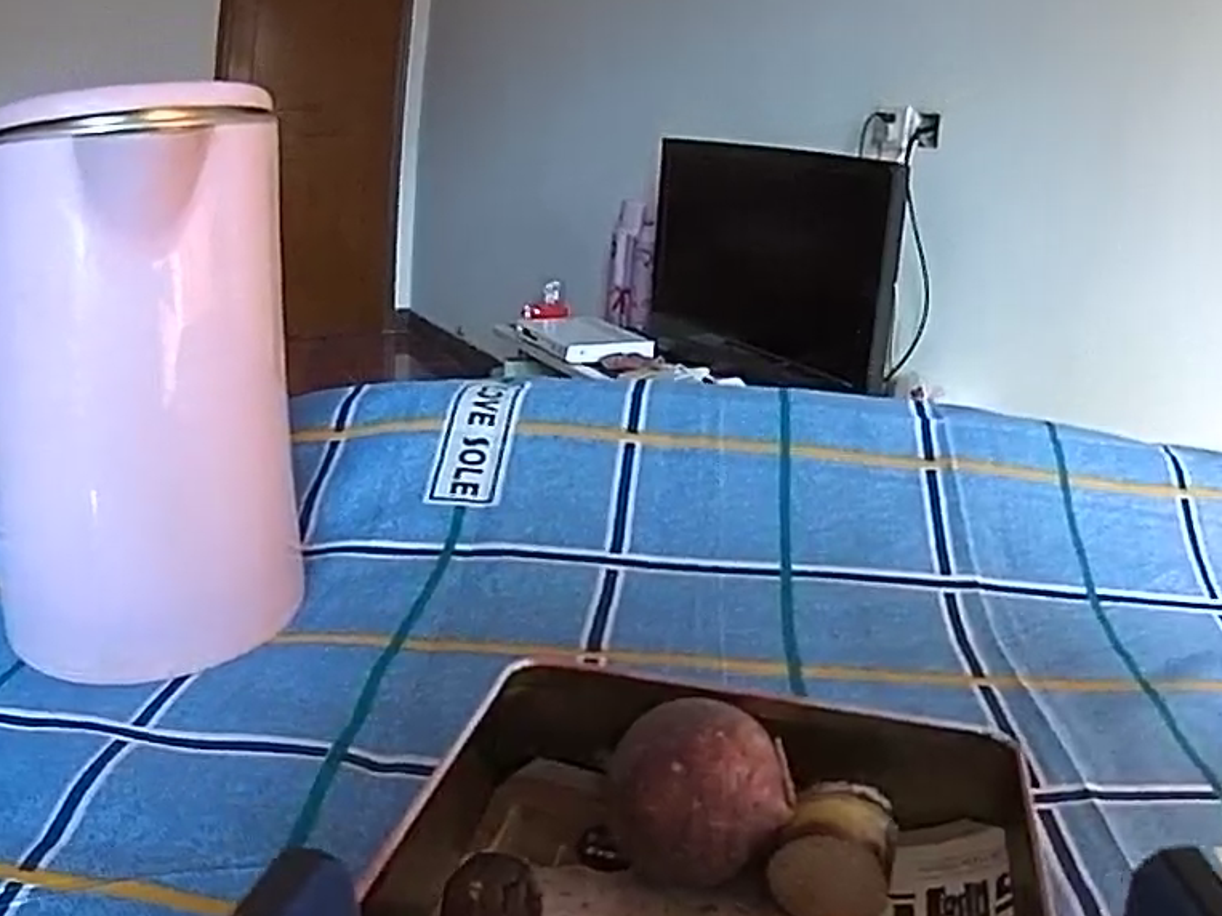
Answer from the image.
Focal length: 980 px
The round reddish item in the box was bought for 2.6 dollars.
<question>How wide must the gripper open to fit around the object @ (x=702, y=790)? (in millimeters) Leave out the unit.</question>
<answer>50</answer>
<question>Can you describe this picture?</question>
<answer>A pink jug-like container and an open box holding a round reddish object and other items rest on a blue checked cloth, with a dark screen and a brown door behind.</answer>
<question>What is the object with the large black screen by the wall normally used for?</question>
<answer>Watching shows or viewing images</answer>
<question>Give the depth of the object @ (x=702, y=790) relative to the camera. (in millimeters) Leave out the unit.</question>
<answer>243</answer>
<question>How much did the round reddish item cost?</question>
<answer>It cost 2.6 dollars.</answer>
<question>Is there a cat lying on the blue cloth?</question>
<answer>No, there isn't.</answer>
